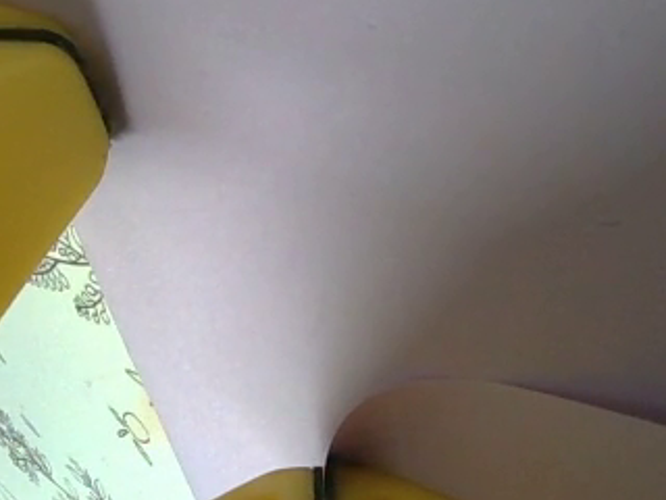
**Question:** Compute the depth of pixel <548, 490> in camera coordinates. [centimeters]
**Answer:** 7.3 centimeters.

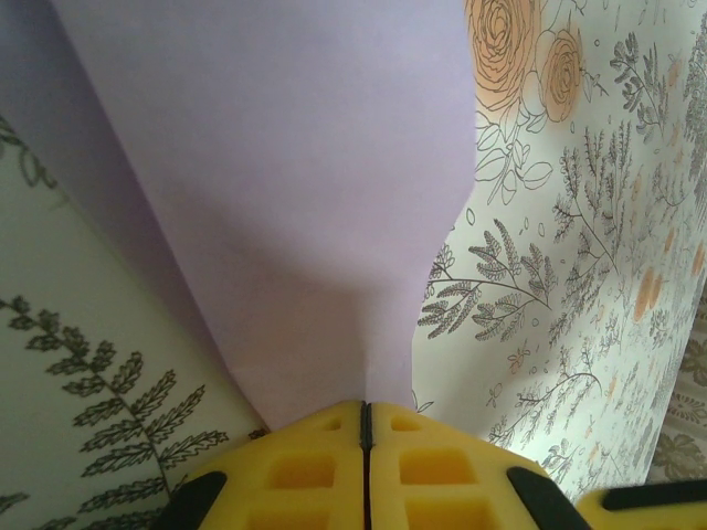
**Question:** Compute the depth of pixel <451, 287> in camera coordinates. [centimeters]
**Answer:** 11.4 centimeters.

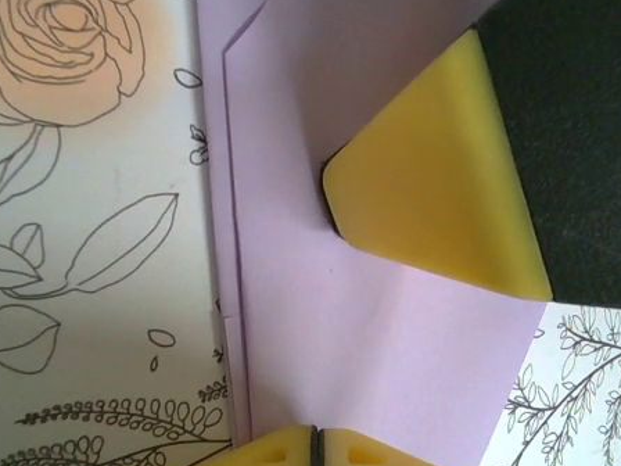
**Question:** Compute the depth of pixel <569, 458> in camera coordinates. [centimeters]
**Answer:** 14.4 centimeters.

